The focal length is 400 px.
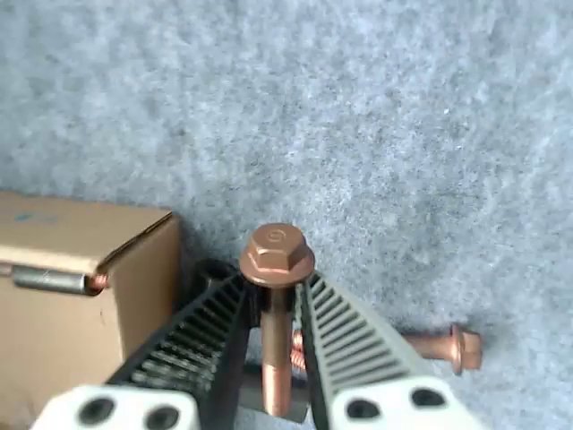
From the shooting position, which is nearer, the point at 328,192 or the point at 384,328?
the point at 384,328

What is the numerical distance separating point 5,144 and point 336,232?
5.57 inches

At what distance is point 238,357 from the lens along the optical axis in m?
0.106

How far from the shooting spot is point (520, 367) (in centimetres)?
16.7

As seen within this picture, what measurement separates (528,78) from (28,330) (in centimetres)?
24.2

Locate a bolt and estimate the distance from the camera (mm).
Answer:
[277, 254], 111 mm

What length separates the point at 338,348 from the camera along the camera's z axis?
0.095 m

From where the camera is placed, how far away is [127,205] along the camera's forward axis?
0.166m

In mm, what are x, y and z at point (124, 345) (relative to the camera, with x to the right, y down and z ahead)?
(-53, 42, 133)

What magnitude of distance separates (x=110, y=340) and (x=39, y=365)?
0.160ft

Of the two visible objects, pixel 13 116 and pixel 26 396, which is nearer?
pixel 13 116

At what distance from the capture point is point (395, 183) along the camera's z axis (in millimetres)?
148

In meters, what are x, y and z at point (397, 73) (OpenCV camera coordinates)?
(0.037, -0.047, 0.134)

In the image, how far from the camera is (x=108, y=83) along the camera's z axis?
0.151m

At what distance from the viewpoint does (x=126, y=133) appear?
158 millimetres

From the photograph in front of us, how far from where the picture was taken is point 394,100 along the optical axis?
137 mm

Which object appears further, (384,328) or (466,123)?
(466,123)

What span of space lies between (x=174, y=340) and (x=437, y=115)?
108mm
